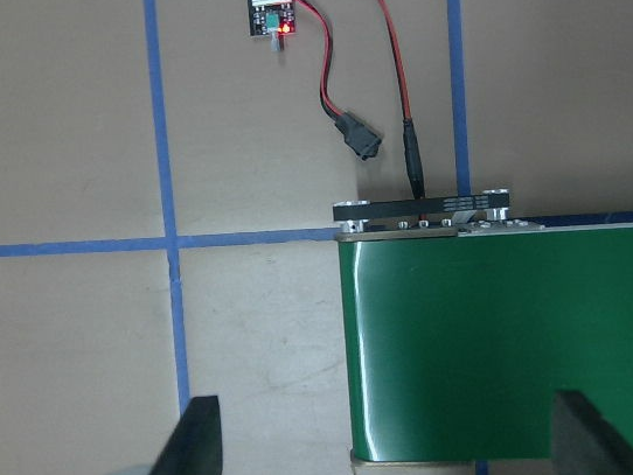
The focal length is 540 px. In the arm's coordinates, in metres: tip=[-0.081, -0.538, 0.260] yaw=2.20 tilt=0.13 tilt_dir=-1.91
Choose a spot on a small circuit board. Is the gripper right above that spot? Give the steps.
Small circuit board: at (270, 7)
Going straight down, the gripper lands at: (383, 295)
Error right in the image ≈ -0.084 m
Error up in the image ≈ 0.213 m
Image right, in the arm's axes = (cos(yaw), sin(yaw)) = (cos(2.20), sin(2.20)) = (-0.589, 0.808)
Image up, in the arm's axes = (-sin(yaw), cos(yaw)) = (-0.808, -0.589)
Move = error right × image right + error up × image up = -0.084 × (-0.589, 0.808) + 0.213 × (-0.808, -0.589) = (-0.123, -0.193) m
Target = tip + move = (-0.081, -0.538) + (-0.123, -0.193) = (-0.204, -0.731) m
Length of the move = √((-0.123)² + (-0.193)²) = 0.229 m
Lined up (within 0.02 m)? 0.229 ≥ 0.02, so no
